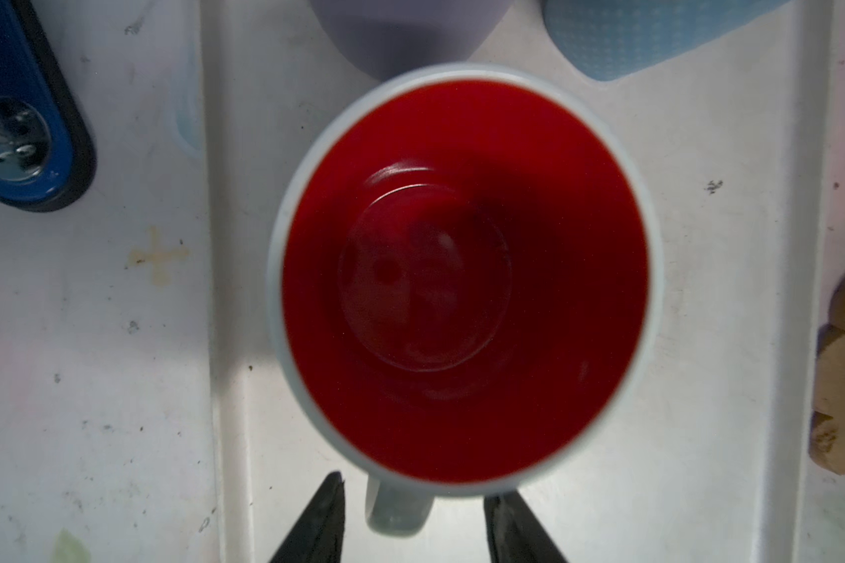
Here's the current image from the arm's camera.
To land the fingertips on the red-inside white mug @ <464, 276>, translate the gripper 0.02 m to the right, 0.03 m up and 0.07 m forward.
